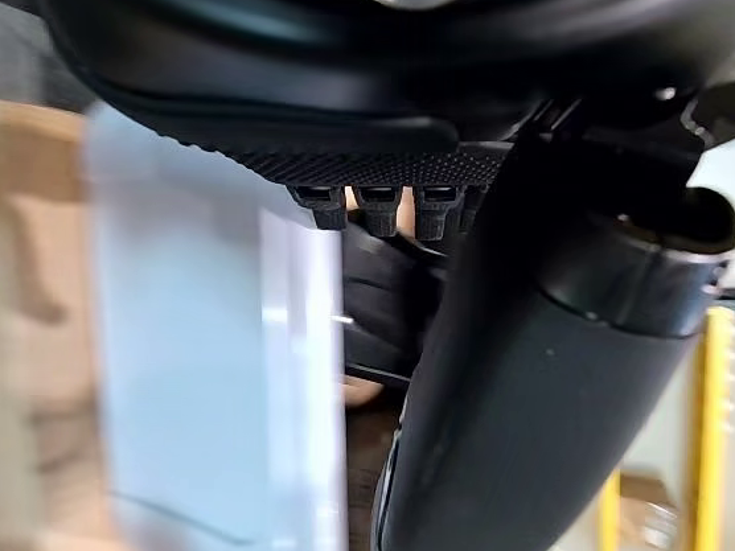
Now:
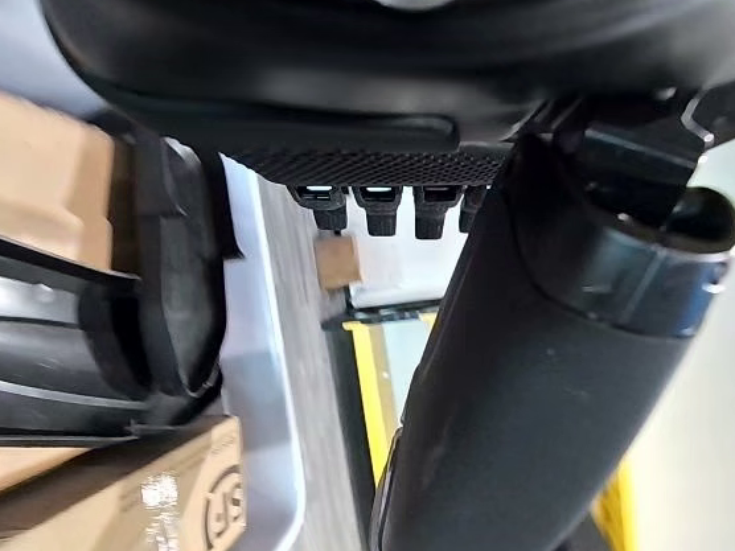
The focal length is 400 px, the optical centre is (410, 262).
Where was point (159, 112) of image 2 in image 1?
on the gripper
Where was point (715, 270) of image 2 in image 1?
on the gripper
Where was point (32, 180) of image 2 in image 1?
hidden
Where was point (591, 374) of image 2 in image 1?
on the gripper
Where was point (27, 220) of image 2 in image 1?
hidden
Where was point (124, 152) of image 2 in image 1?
hidden
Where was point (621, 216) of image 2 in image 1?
on the gripper
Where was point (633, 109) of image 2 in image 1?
on the gripper
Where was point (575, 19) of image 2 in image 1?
on the gripper
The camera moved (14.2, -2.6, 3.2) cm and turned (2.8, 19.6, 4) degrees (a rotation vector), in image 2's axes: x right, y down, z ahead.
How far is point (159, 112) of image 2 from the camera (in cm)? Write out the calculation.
In image 1: it moves with the camera, so can't triangulate
Depth by eye: about 5.6 cm
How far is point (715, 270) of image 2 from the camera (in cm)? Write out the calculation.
In image 1: it moves with the camera, so can't triangulate
Depth by eye: about 5.4 cm
